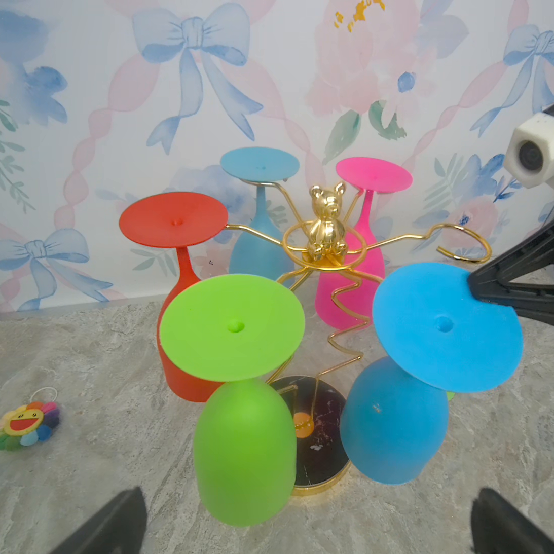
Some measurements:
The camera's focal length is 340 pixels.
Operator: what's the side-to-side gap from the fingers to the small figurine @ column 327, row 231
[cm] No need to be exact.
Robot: 2 right
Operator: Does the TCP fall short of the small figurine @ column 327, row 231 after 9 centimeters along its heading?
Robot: Yes
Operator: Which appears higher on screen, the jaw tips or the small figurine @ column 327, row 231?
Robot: The small figurine @ column 327, row 231
